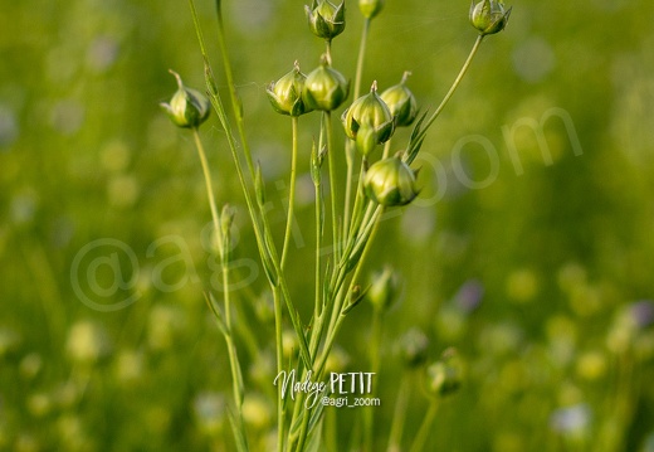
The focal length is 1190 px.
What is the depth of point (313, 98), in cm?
16.8
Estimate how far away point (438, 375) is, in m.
0.211
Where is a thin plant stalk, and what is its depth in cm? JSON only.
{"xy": [349, 141], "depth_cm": 19.4}
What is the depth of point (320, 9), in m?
0.177
